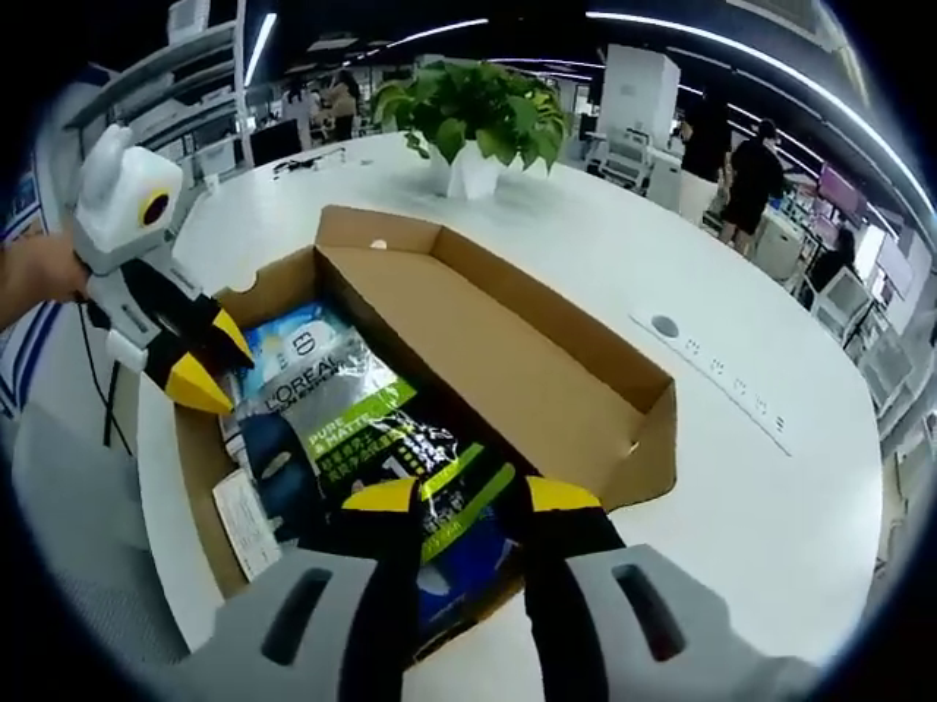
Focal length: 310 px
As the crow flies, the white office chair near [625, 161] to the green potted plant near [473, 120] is 280.1 centimetres.
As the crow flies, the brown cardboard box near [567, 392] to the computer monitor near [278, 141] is 276.7 centimetres.
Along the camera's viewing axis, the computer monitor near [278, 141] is 171.5 centimetres out.
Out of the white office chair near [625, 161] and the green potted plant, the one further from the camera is the white office chair.
